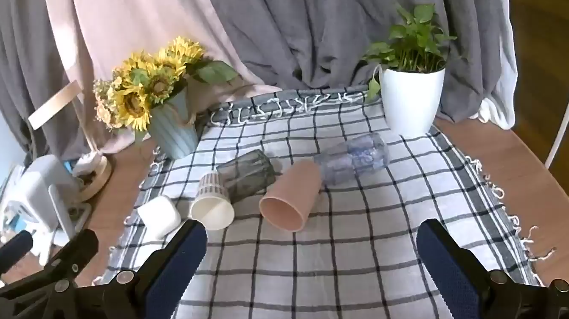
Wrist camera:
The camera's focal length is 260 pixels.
Q1. Which way does the sunflower vase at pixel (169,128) slide in the picture if it's pulled away from the pink cup, right or left?
A1. Left.

Q2. If the sunflower vase were nudged slightly to the right from the camera's view, would the sunflower vase and the pink cup end up closer together or further apart?
A2. Closer together.

